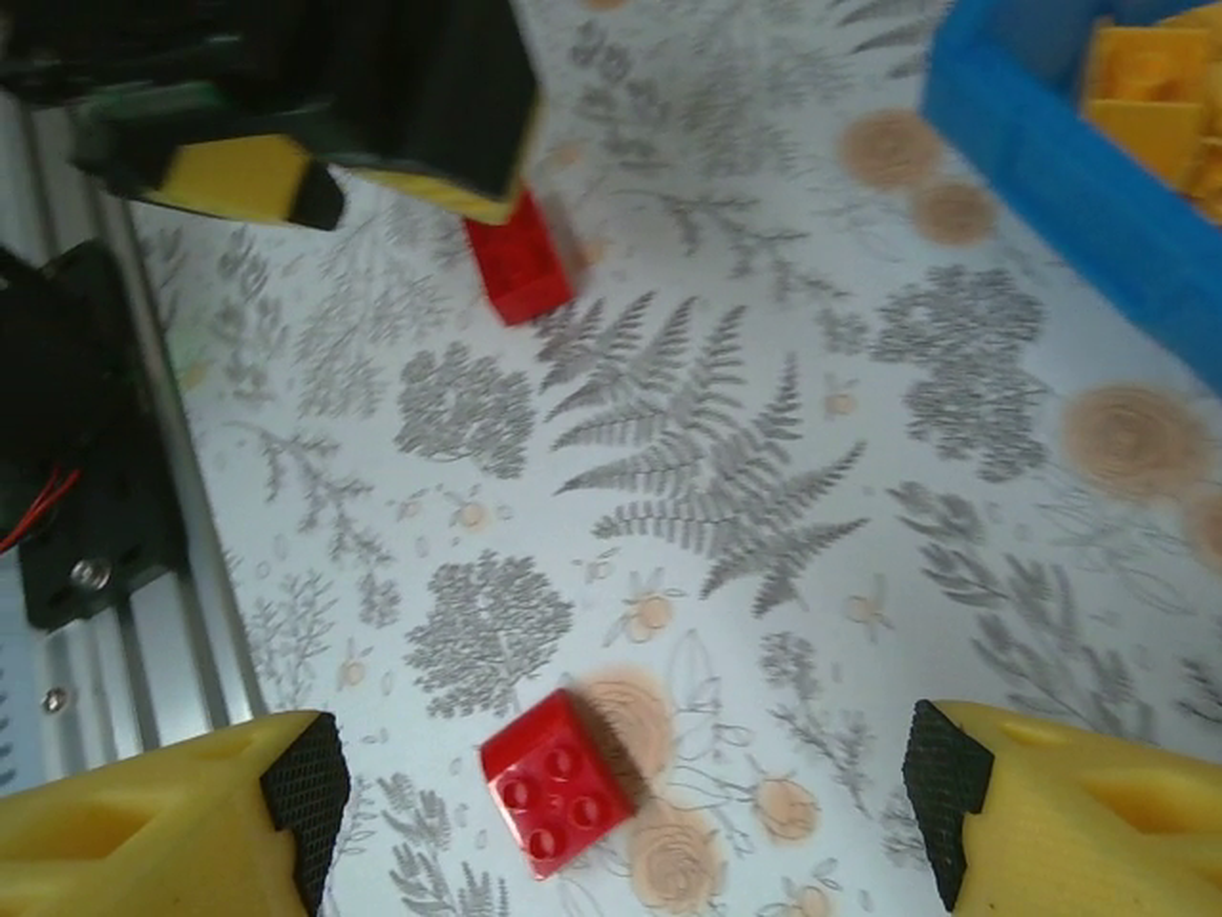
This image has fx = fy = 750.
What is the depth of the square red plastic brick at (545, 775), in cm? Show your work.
Actual size ≈ 4.4 cm
Endpoints: (515, 721), (587, 847)
Size in the image = √((587 - 515)² + (847 - 721)²) = 145 px
Depth = focal length · actual size / size in the image = 750 · 4.4 / 145 = 22.8 cm
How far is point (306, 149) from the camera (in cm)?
16.1
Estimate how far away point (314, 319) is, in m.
0.342
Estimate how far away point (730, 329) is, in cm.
29.0
